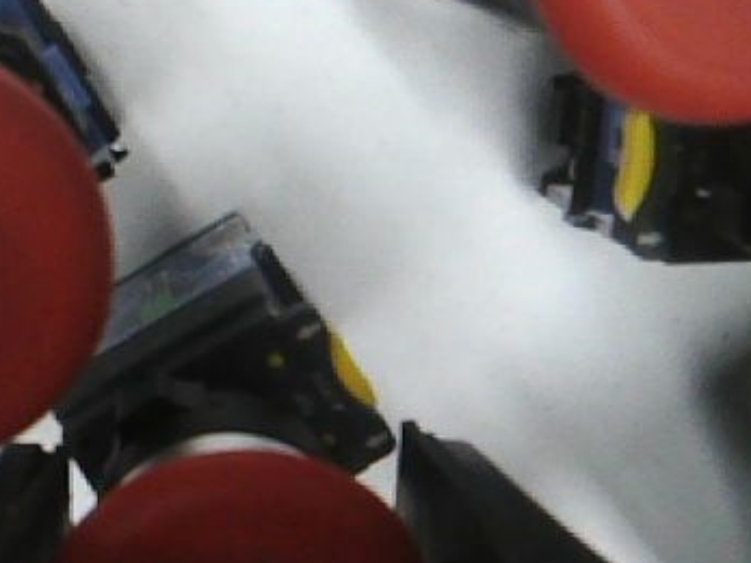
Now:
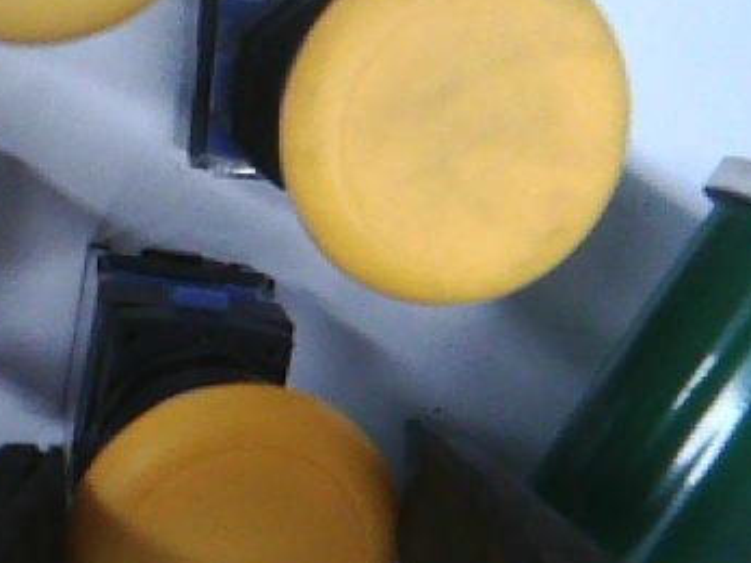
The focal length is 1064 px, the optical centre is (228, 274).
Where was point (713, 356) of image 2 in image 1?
out of view
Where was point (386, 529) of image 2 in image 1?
moved
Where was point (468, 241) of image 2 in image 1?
out of view
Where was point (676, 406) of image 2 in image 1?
out of view
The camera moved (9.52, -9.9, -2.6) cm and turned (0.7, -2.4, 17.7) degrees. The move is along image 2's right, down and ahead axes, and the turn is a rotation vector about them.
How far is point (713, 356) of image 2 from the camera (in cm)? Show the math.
In image 1: out of view, so can't triangulate
Depth ≈ 13.5 cm
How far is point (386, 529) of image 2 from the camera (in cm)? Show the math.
In image 1: it moved, so can't triangulate
Depth ≈ 12.2 cm
